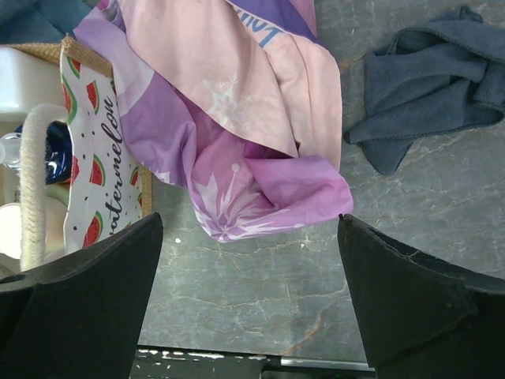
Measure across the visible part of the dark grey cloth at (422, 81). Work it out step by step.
Physical size ≈ 12.2 cm
Endpoints: (399, 31), (447, 132)
Apparent size = √((447 − 399)² + (132 − 31)²) = 112 px
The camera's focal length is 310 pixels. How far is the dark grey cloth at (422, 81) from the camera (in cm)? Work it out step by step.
Distance = focal length × physical size / apparent size = 310 × 12.2 / 112 = 33.8 cm
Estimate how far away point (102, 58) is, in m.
0.28
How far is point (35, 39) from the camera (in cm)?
37.5
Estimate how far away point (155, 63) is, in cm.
34.5
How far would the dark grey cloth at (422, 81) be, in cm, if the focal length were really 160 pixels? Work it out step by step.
Distance = focal length × physical size / apparent size = 160 × 12.2 / 112 = 17.4 cm
